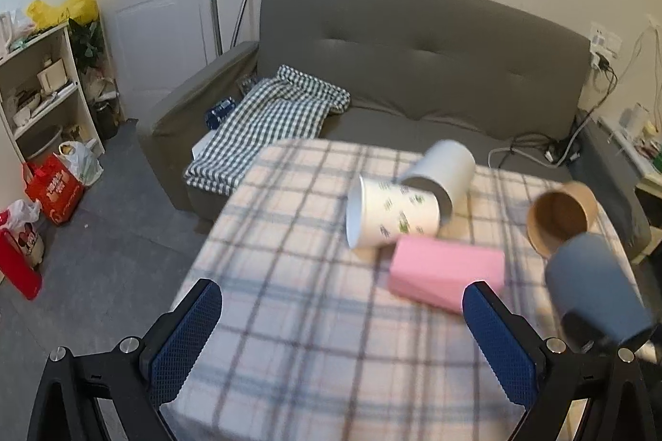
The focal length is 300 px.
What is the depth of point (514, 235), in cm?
32.3
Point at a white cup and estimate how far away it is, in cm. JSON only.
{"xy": [382, 211], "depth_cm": 26.2}
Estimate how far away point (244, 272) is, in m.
0.271
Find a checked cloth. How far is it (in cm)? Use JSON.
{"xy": [292, 103], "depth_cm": 79.9}
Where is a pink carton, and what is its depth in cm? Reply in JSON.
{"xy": [433, 272], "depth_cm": 22.7}
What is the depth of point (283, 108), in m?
0.795
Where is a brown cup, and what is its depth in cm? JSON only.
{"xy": [561, 213], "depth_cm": 33.1}
